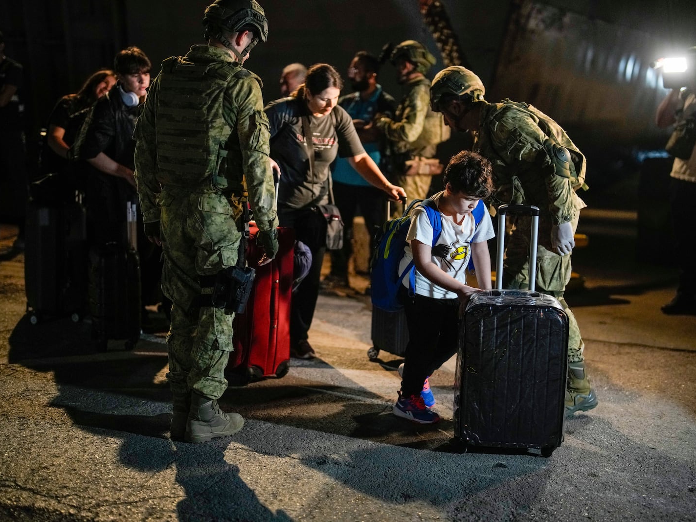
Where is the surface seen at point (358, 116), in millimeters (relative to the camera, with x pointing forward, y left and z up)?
(6624, -90, 1256)

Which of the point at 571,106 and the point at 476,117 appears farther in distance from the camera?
the point at 571,106

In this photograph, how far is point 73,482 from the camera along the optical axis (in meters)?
3.24

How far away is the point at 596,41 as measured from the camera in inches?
383

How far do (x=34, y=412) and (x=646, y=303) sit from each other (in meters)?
5.10

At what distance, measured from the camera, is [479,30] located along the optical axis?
7535 millimetres

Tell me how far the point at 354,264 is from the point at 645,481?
4609 mm

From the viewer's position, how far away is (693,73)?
5861 mm

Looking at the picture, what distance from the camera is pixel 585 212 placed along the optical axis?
12413 mm

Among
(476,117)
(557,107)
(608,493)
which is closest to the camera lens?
(608,493)

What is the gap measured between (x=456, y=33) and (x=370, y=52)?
91 centimetres

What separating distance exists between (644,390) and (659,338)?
3.94ft

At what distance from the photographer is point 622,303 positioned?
22.1ft

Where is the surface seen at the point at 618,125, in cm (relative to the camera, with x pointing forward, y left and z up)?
(1216, -434, 217)

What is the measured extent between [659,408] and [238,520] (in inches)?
102

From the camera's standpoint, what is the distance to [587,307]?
6.61 metres

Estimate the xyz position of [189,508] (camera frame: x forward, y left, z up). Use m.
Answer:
(3.06, 0.64, -0.99)

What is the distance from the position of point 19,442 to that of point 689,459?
3197 millimetres

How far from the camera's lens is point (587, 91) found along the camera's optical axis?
32.4 feet

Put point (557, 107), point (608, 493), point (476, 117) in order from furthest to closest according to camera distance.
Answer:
point (557, 107) → point (476, 117) → point (608, 493)

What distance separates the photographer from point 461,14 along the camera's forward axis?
7.48 metres

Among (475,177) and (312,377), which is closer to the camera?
(475,177)

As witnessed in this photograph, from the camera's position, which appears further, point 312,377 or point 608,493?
point 312,377
